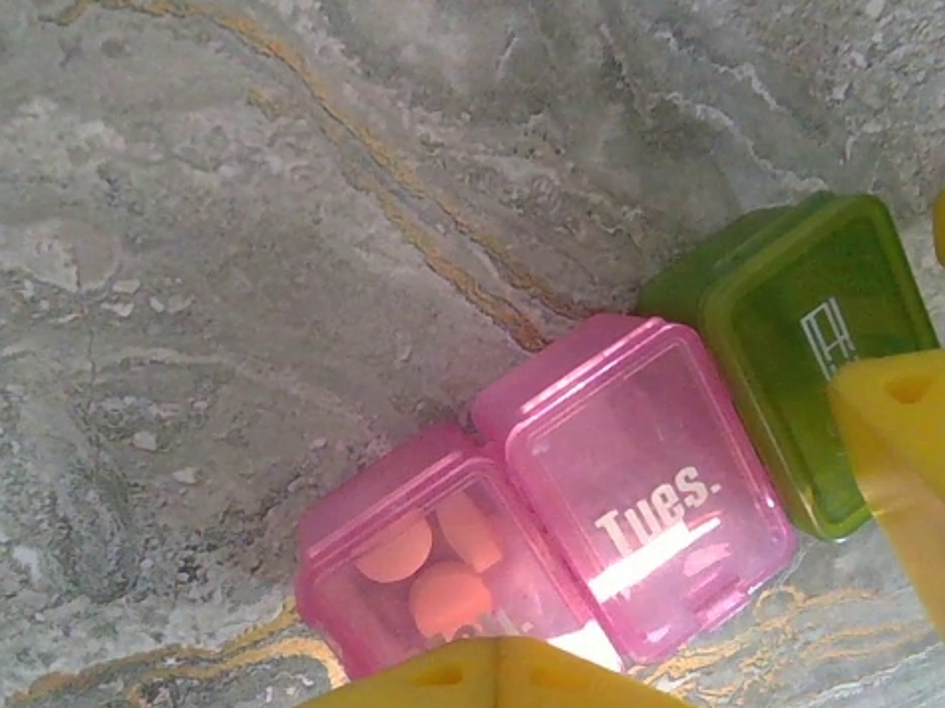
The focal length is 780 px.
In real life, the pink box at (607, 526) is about 6cm long.
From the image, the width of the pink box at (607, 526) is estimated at 4cm.
